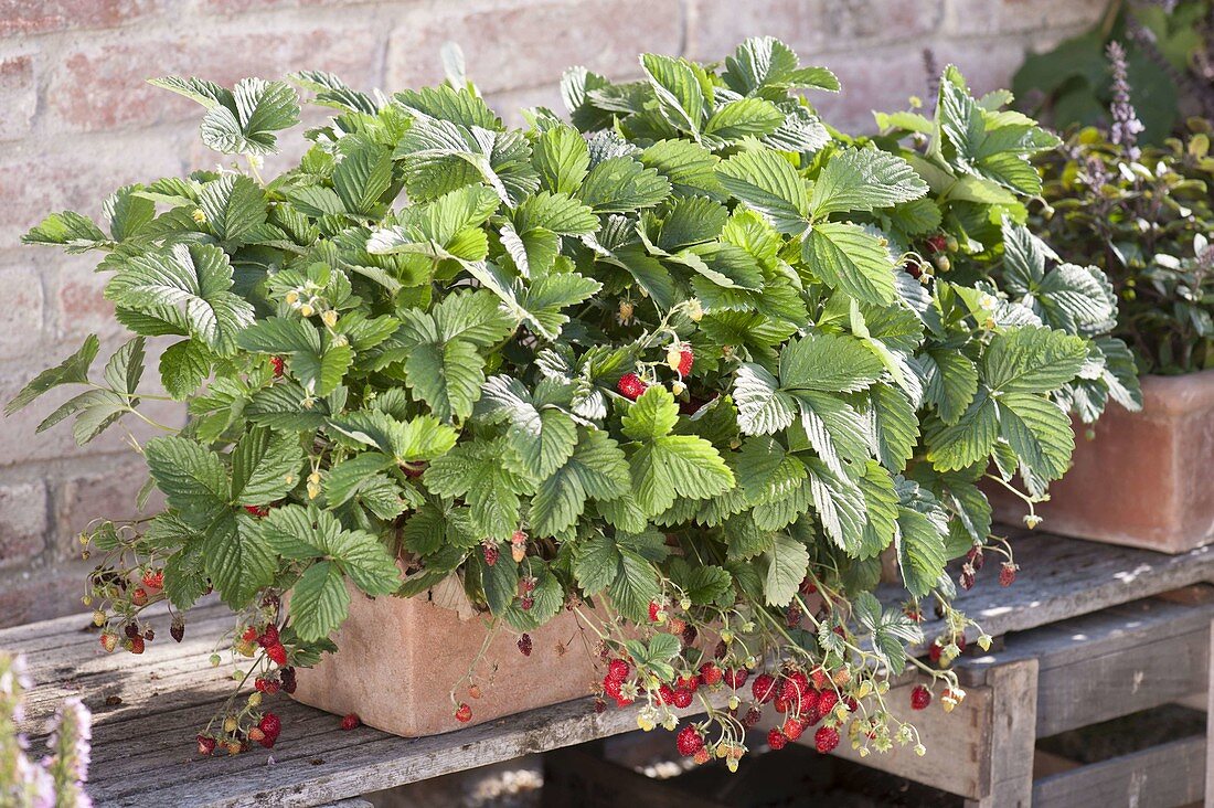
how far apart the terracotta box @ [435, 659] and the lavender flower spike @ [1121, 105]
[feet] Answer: Somewhere around 2.4 ft.
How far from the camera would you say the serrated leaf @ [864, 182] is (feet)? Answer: The serrated leaf @ [864, 182] sits about 4.1 ft away.
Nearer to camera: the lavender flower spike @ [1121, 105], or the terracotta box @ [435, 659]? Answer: The terracotta box is nearer the lens.
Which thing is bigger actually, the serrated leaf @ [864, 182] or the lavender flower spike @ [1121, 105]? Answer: The lavender flower spike is the bigger object.
